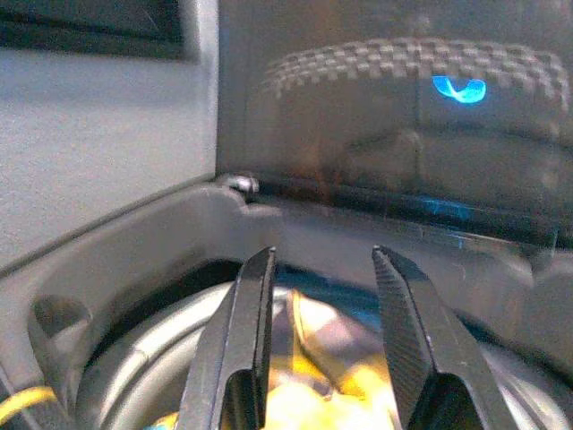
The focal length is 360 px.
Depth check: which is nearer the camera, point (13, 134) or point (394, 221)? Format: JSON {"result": "point (394, 221)"}
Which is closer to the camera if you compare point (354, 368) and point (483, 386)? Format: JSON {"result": "point (483, 386)"}
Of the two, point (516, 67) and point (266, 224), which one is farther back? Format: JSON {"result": "point (266, 224)"}
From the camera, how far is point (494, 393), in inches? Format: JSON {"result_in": 2.4}
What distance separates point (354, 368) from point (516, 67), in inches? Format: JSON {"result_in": 12.3}
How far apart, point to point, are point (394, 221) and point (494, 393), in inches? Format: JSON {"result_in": 11.9}
